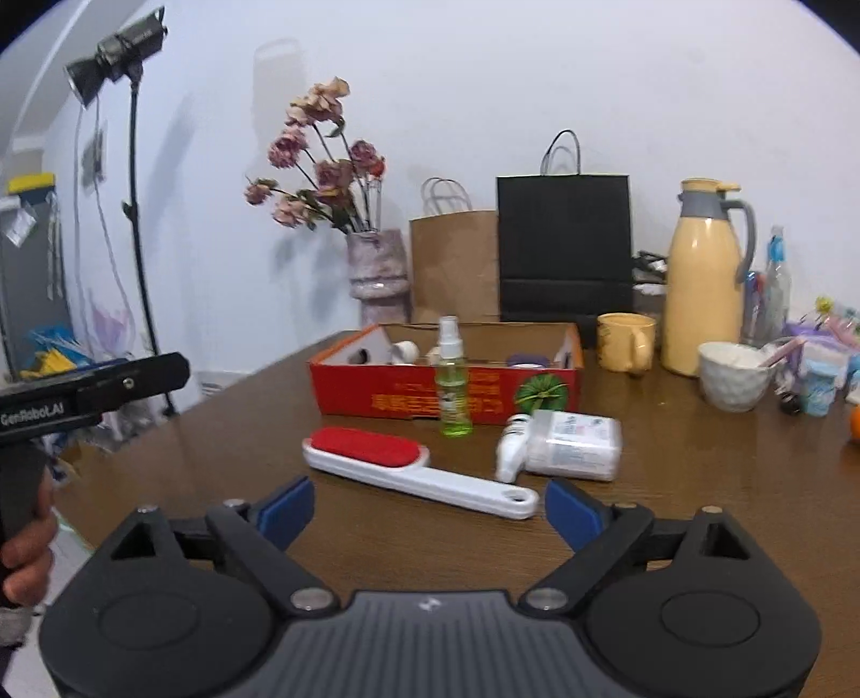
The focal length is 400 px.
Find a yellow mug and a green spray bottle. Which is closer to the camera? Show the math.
Yellow mug: pixel (626, 344), depth ≈ 55.8 cm
Green spray bottle: pixel (454, 398), depth ≈ 41.2 cm
Depths: 41.2 < 55.8
Answer: green spray bottle
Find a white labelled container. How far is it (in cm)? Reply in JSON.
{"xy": [575, 446], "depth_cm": 32.6}
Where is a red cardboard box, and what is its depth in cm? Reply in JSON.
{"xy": [387, 395], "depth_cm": 47.6}
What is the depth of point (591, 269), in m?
0.660
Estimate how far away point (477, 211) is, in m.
0.756
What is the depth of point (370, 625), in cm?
4.9
